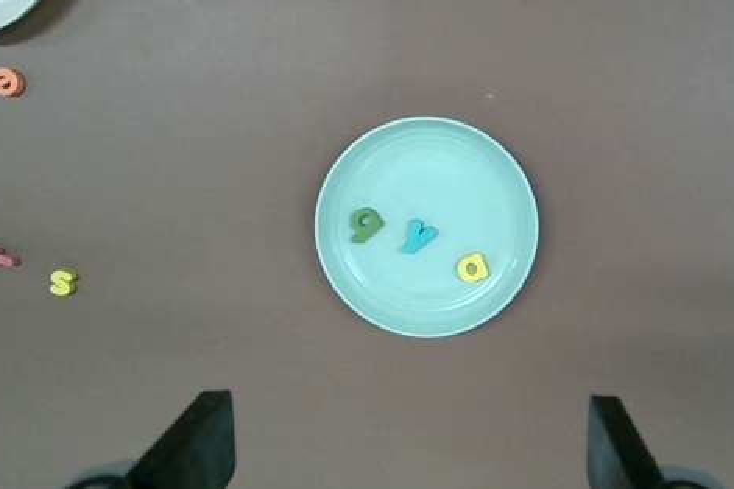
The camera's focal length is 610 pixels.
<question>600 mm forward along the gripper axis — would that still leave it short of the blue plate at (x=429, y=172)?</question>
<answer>nope</answer>
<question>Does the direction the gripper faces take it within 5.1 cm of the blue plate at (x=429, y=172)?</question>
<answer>yep</answer>
